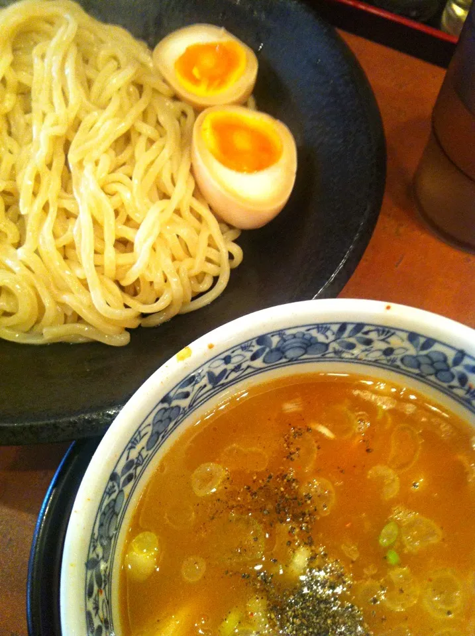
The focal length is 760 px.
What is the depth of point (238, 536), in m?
0.205
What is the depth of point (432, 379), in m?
0.211
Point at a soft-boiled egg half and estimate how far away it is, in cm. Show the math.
Position in the image: (243, 164)
Endpoints: (222, 106), (265, 222)
Apparent size = sqrt((265 - 222)**2 + (222 - 106)**2) = 124 px
True size ~ 5.0 cm
Depth = focal length * true size / apparent size = 760 * 5.0 / 124 = 30.6 cm
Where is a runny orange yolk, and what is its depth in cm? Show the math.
Position in the image: (241, 141)
Endpoints: (202, 126), (280, 156)
Apparent size = sqrt((280 - 202)**2 + (156 - 126)**2) = 84 px
True size ~ 3.4 cm
Depth = focal length * true size / apparent size = 760 * 3.4 / 84 = 30.8 cm
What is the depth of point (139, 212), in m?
0.314
